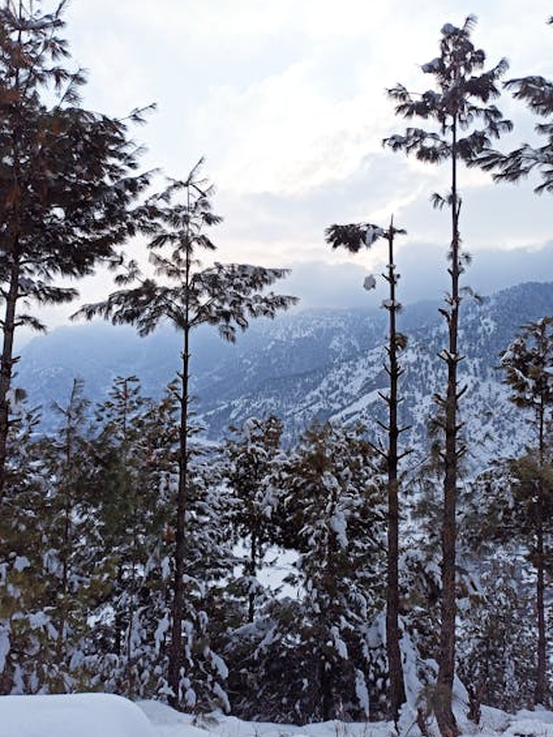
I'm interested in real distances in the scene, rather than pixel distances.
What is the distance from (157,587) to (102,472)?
400 centimetres

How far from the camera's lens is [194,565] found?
1554 cm

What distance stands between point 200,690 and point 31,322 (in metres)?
11.3

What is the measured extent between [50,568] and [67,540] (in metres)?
1.00

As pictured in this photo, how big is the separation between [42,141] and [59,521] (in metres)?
7.84

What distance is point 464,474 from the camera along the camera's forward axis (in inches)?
449

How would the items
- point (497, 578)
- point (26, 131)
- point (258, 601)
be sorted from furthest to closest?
point (497, 578) > point (258, 601) > point (26, 131)

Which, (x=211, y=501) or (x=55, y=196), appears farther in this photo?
(x=211, y=501)

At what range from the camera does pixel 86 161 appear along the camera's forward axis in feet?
27.7

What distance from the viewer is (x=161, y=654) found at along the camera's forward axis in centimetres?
1460

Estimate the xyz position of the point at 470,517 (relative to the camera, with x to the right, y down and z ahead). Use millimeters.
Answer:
(4971, 3806, 13324)

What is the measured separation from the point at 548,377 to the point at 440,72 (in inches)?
357

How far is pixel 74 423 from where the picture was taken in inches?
501

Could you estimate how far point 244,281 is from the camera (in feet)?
40.3

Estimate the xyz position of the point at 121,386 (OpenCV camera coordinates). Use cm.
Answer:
(-509, 59, 1653)

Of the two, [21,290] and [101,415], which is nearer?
[21,290]

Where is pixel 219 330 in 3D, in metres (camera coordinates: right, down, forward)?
(-1.38, -0.92, 12.16)

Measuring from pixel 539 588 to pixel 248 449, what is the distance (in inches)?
413

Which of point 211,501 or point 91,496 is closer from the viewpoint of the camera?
point 91,496

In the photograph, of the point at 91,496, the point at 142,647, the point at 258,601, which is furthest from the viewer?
the point at 258,601

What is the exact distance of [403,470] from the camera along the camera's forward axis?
1227 cm

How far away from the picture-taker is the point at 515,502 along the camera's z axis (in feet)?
53.1

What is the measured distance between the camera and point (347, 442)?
15731 millimetres
